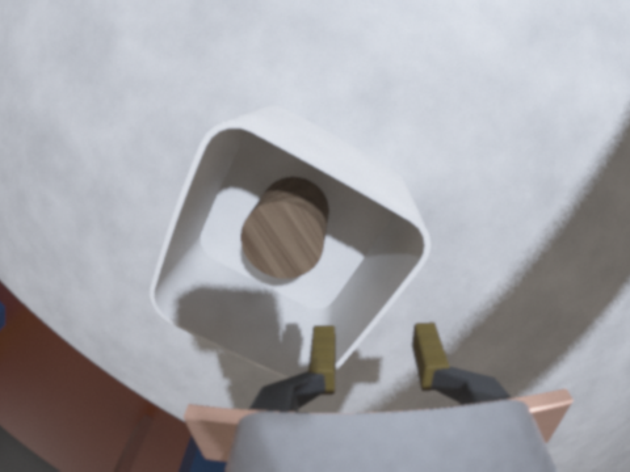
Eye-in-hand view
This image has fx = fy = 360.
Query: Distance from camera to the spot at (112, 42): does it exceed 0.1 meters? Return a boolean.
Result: True
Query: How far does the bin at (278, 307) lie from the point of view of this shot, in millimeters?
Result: I'd say 239 millimeters.
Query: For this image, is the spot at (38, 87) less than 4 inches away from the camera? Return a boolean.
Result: False
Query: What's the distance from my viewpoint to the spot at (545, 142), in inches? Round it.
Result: Somewhere near 7 inches.
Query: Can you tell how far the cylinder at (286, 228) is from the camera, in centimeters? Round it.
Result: It's roughly 18 centimeters from the lens.
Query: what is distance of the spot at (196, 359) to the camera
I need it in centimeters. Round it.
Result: The depth is 30 centimeters.
